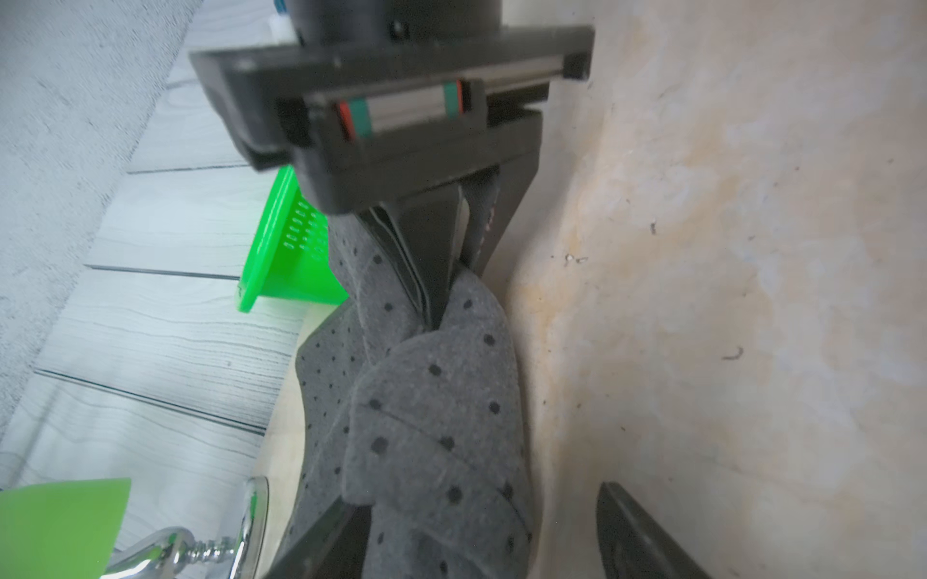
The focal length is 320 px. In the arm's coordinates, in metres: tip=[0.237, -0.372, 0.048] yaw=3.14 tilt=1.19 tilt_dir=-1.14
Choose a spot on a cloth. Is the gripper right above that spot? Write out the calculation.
Cloth: at (410, 394)
Where the gripper would land: (470, 484)
Offset right in the image ≈ -0.009 m
Offset up in the image ≈ 0.024 m
Image right, in the arm's axes = (cos(yaw), sin(yaw)) = (cos(3.14), sin(3.14)) = (-1.000, 0.002)
Image up, in the arm's axes = (-sin(yaw), cos(yaw)) = (-0.002, -1.000)
Move = offset right × image right + offset up × image up = -0.009 × (-1.000, 0.002) + 0.024 × (-0.002, -1.000) = (0.009, -0.024) m
New position = tip + move = (0.237, -0.372) + (0.009, -0.024) = (0.246, -0.396) m
Length of the move = √(0.009² + (-0.024)²) = 0.026 m
Lined up (within 0.02 m)? 0.026 ≥ 0.02, so no
